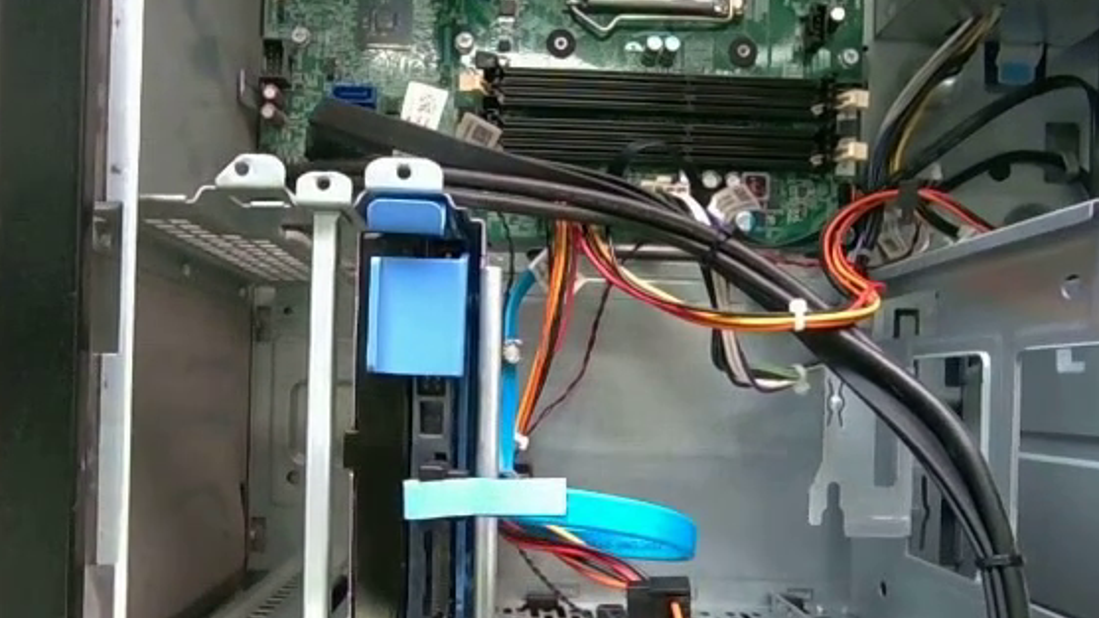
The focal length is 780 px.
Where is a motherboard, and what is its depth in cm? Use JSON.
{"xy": [640, 42], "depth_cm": 31.6}
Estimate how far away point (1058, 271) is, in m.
0.20
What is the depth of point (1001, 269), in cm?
22.8
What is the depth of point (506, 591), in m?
0.33
